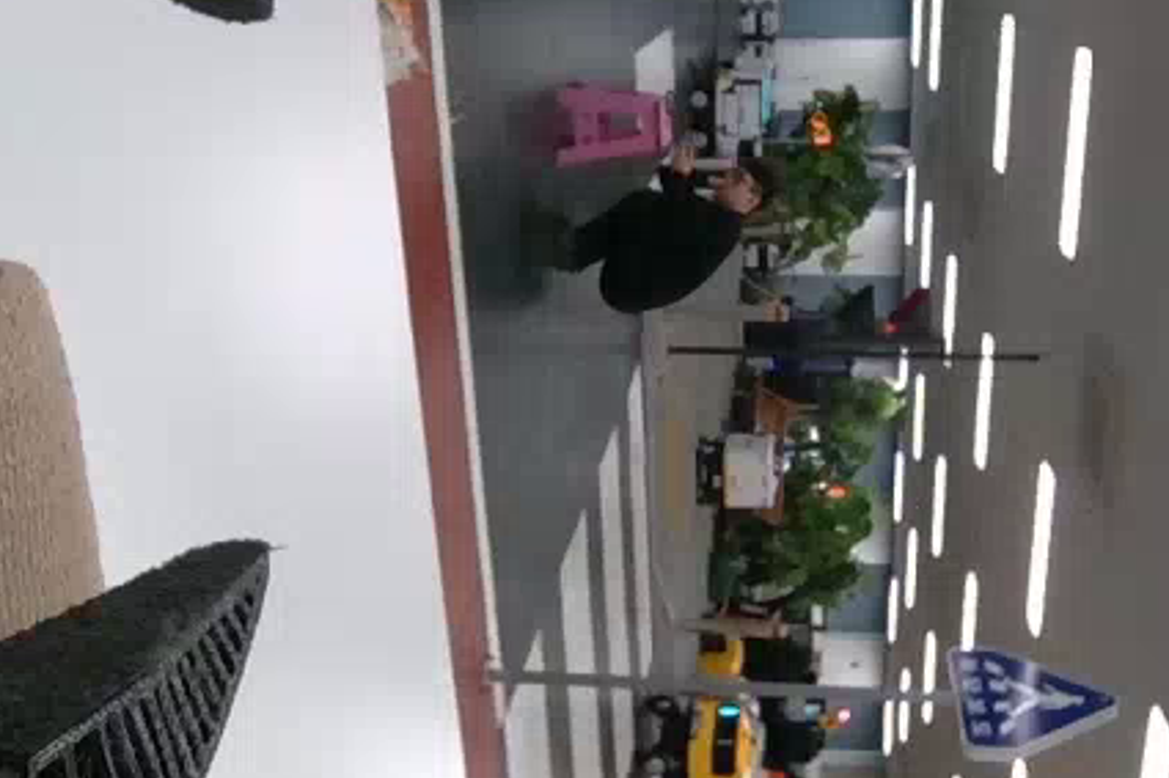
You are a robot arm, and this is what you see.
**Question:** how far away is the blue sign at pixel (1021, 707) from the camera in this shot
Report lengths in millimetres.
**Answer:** Approximately 3355 millimetres.

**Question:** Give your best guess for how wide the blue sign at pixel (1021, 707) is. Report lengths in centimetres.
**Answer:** Close to 48.1 centimetres.

